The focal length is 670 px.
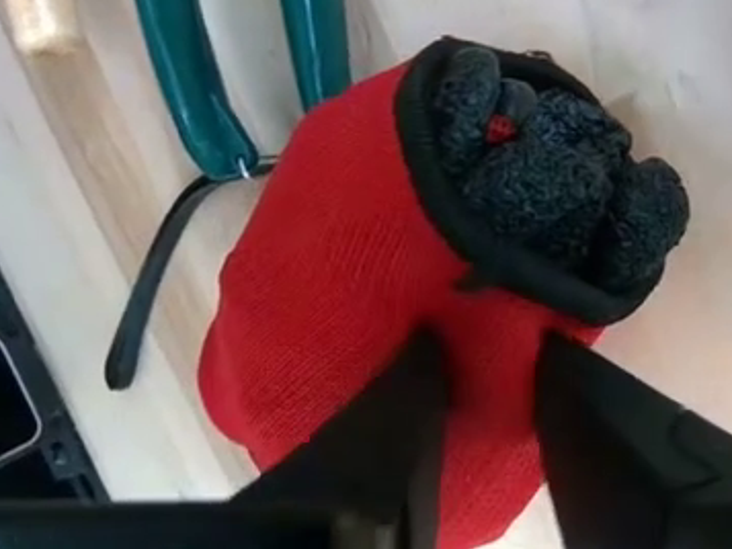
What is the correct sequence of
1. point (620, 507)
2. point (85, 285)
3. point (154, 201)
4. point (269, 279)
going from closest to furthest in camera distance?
1. point (620, 507)
2. point (269, 279)
3. point (154, 201)
4. point (85, 285)

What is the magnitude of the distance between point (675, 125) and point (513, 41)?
0.036m

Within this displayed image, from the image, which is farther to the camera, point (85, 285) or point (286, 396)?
point (85, 285)

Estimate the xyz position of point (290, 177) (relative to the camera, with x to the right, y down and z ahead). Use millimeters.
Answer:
(-12, -16, 112)

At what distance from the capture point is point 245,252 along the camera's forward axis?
0.374 ft

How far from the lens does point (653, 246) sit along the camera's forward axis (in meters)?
0.096

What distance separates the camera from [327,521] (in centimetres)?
3.6

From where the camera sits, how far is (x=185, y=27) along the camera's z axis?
15.1 cm

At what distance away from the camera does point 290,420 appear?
0.108m

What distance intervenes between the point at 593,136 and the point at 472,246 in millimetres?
26

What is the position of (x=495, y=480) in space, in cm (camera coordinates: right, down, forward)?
(2.0, 3.1, 10.0)

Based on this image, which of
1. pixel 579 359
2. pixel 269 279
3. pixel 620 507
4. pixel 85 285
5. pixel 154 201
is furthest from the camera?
pixel 85 285

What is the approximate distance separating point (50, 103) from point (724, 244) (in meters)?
0.197

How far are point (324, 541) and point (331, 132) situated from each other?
83 millimetres

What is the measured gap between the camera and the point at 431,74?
0.100 m

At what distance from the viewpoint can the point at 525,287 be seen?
0.093 meters

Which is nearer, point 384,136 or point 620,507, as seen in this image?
point 620,507

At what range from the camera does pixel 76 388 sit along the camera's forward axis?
0.831 feet

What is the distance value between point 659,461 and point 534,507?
106 mm

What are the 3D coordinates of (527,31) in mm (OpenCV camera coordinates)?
(32, -48, 128)

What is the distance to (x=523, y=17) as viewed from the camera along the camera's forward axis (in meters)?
0.128

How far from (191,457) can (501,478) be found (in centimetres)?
15.3
